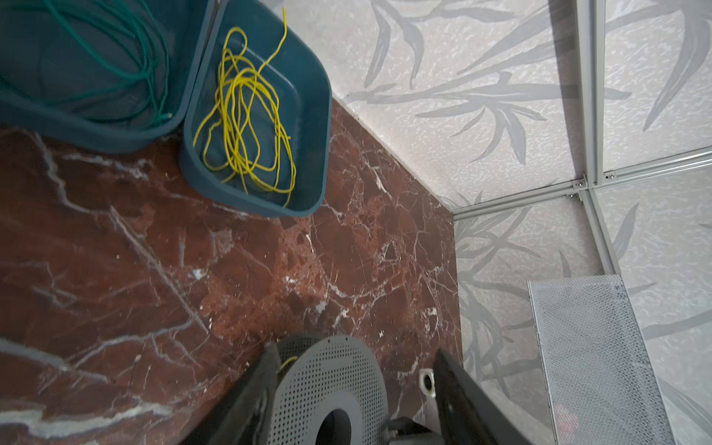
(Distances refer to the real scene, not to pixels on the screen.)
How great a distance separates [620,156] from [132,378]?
0.996 meters

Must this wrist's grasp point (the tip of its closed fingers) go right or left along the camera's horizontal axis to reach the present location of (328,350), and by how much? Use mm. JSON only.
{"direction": "left", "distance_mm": 30}

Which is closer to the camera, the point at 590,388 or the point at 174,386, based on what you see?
the point at 174,386

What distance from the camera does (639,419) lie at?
519 mm

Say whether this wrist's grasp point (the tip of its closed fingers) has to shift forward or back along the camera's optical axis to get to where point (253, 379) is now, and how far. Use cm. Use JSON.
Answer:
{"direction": "back", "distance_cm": 1.8}

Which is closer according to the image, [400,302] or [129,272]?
[129,272]

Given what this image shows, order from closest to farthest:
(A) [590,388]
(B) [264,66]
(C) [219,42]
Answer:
(C) [219,42] → (B) [264,66] → (A) [590,388]

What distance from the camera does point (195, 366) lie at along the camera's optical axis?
0.806 feet

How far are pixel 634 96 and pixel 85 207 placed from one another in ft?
2.817

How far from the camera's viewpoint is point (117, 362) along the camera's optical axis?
0.207 m

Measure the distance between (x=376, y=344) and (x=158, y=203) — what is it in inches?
15.15

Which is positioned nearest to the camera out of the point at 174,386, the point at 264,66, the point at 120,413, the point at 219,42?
the point at 120,413

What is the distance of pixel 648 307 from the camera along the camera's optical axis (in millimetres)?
576

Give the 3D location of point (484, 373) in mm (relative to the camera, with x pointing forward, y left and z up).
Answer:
(742, -386, -421)

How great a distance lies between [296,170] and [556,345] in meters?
0.772

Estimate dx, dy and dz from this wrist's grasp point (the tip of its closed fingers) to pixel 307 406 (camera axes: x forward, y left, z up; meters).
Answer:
(0.160, 0.047, -0.125)

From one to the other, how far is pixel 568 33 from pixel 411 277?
49.9cm

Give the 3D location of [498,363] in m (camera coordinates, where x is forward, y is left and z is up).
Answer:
(0.728, -0.420, -0.387)

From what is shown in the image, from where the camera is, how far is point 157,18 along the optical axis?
27.3cm

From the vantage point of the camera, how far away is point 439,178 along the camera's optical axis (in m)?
0.782

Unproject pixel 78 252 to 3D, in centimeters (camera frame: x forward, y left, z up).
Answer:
(20.2, 22.4, -2.3)

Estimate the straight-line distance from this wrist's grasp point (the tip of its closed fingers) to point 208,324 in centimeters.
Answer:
23.1

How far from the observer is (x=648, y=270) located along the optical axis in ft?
1.949

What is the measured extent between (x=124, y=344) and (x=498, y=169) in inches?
32.88

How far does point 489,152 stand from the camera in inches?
26.24

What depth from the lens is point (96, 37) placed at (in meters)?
0.233

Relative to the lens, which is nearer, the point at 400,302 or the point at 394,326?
the point at 394,326
